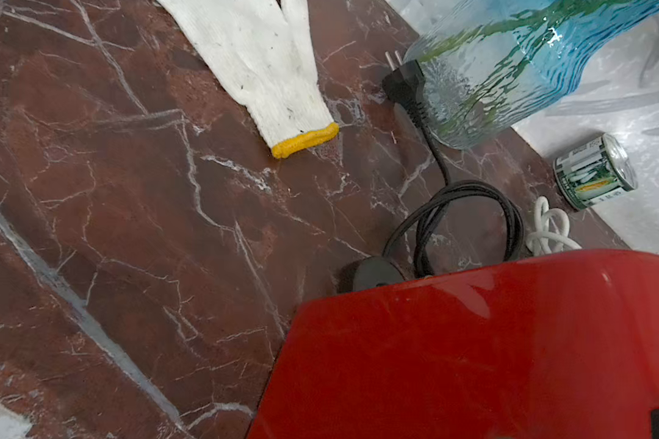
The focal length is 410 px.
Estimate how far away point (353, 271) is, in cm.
30.2
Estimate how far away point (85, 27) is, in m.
0.260
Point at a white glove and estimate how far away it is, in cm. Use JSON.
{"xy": [252, 36], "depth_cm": 32.0}
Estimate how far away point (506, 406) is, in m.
0.139
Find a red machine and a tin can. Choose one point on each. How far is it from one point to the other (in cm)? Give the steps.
Red machine: pixel (589, 354), depth ≈ 12.8 cm
Tin can: pixel (594, 171), depth ≈ 51.5 cm
Difference across the image ≈ 31.5 cm
Depth difference = 51.5 - 12.8 = 38.7 cm
Straight-line distance = √(difference across the image² + depth difference²) = √(31.5² + 38.7²) = 49.9 cm
